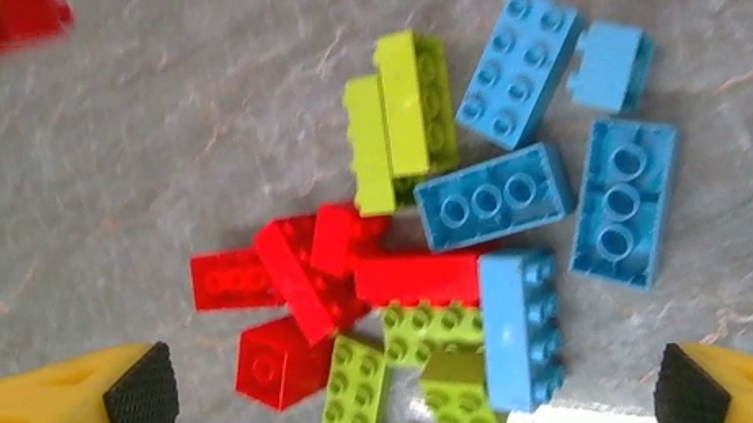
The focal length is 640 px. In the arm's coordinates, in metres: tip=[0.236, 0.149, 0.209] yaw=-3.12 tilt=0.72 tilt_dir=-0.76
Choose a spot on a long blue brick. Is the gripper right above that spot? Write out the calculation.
Long blue brick: at (628, 170)
Going straight down, the gripper lands at: (654, 235)
Gap right in the picture ≈ -0.011 m
Gap up in the picture ≈ 0.024 m
Picture right, in the arm's axes = (cos(yaw), sin(yaw)) = (cos(-3.12), sin(-3.12)) = (-1.000, -0.022)
Picture up, in the arm's axes = (-sin(yaw), cos(yaw)) = (0.022, -1.000)
Move = gap right · picture right + gap up · picture up = -0.011 · (-1.000, -0.022) + 0.024 · (0.022, -1.000) = (0.012, -0.024) m
Target = tip + move = (0.236, 0.149) + (0.012, -0.024) = (0.248, 0.125) m
Distance to move = √(0.012² + (-0.024)²) = 0.027 m
Lined up (within 0.02 m)? 0.027 ≥ 0.02, so no
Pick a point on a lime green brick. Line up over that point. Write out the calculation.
Lime green brick: at (454, 374)
Going straight down, the gripper lands at: (654, 235)
Gap right in the picture ≈ -0.083 m
Gap up in the picture ≈ -0.065 m
Picture right, in the arm's axes = (cos(yaw), sin(yaw)) = (cos(-3.12), sin(-3.12)) = (-1.000, -0.022)
Picture up, in the arm's axes = (-sin(yaw), cos(yaw)) = (0.022, -1.000)
Move = gap right · picture right + gap up · picture up = -0.083 · (-1.000, -0.022) + (-0.065) · (0.022, -1.000) = (0.082, 0.067) m
Target = tip + move = (0.236, 0.149) + (0.082, 0.067) = (0.318, 0.216) m
Distance to move = √(0.082² + 0.067²) = 0.106 m
Lined up before the move (within 0.02 m)? 0.106 ≥ 0.02, so no
